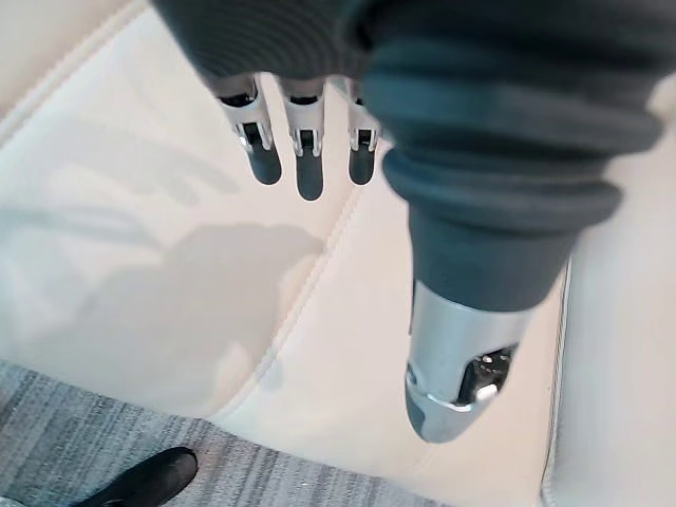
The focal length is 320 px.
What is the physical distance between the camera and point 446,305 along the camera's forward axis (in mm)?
63

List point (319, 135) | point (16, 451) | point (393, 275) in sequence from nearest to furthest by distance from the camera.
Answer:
point (319, 135)
point (393, 275)
point (16, 451)

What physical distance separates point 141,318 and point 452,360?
17.2cm

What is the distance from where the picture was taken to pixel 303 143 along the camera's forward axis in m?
0.151

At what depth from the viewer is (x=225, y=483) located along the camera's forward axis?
57.1 cm

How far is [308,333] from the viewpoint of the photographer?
0.748 ft

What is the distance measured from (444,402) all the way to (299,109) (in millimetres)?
117

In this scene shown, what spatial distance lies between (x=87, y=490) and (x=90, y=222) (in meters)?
0.553

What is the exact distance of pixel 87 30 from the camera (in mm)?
173

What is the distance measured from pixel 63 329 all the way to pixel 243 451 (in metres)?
0.542

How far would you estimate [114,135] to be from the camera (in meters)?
0.175

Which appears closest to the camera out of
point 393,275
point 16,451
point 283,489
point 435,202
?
point 435,202

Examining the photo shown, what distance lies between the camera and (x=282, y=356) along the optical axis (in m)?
0.217

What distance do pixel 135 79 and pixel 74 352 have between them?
0.153m

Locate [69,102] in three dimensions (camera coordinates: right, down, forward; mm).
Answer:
(-143, -82, 164)

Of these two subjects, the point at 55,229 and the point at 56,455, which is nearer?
the point at 55,229

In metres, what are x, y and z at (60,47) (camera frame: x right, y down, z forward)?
(-0.149, -0.112, 0.165)

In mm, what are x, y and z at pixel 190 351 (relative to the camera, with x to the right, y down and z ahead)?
(-93, 53, 190)

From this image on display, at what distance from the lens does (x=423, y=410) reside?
0.079 m

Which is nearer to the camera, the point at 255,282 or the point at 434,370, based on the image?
the point at 434,370

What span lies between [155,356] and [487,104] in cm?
20.1

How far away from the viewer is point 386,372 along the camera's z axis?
26.0cm

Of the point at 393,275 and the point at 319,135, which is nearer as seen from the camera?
the point at 319,135
